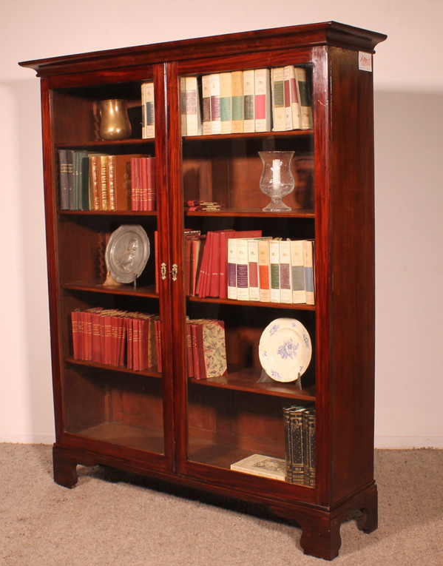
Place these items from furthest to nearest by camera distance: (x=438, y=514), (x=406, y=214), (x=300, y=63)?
1. (x=406, y=214)
2. (x=438, y=514)
3. (x=300, y=63)

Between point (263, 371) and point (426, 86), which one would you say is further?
point (426, 86)

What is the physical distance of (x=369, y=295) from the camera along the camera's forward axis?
2.65 meters

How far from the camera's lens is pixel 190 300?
2810 millimetres

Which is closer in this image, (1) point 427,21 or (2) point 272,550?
(2) point 272,550

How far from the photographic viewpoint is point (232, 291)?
108 inches

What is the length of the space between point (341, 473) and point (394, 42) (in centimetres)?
203

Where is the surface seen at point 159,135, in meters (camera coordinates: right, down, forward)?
(-0.25, -0.59, 2.76)

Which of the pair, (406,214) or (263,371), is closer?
(263,371)

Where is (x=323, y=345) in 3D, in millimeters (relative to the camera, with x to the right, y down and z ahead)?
(367, 223, 2469)

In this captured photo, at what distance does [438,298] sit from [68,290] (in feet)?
5.92

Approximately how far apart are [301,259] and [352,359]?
42cm

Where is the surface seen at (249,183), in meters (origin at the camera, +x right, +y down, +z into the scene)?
(0.11, -0.40, 2.76)

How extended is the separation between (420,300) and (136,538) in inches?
69.8

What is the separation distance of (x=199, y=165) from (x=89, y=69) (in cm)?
67

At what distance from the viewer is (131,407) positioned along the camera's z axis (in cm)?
320

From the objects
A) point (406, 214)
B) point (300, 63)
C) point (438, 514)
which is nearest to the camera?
point (300, 63)

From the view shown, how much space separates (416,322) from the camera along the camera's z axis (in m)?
3.44

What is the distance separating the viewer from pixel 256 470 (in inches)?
107

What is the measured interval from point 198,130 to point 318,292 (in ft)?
2.66

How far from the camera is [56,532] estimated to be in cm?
277

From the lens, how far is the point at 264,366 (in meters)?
2.76

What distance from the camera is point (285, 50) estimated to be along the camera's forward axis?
242 cm
